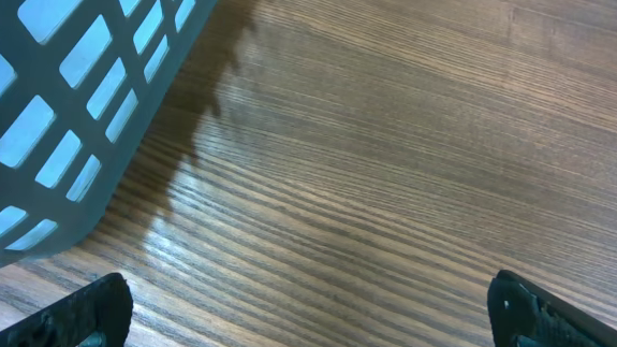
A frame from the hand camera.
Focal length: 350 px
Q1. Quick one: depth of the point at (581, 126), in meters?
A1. 0.255 m

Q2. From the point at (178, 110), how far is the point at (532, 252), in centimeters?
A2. 24.4 cm

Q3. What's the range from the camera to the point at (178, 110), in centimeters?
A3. 22.9 cm

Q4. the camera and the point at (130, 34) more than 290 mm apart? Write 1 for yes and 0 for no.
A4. 0

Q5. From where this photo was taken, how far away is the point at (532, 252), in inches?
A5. 8.5 in

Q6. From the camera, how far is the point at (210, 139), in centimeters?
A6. 22.3 cm

